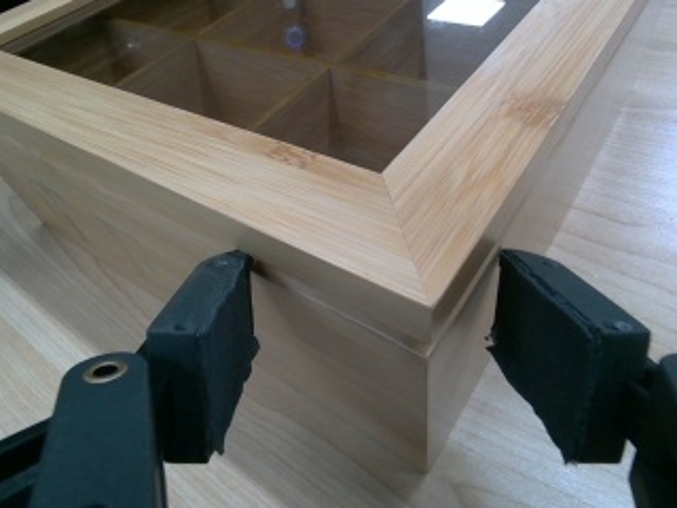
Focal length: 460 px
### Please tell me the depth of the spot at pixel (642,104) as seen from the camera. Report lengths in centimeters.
23.5 centimeters

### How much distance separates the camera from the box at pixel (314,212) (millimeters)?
83 millimeters

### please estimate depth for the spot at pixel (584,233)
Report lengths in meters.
0.189 meters

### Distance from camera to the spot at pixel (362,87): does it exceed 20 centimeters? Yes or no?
No

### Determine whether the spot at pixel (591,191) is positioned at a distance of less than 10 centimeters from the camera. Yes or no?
No

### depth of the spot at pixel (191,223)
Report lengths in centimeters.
10.0 centimeters

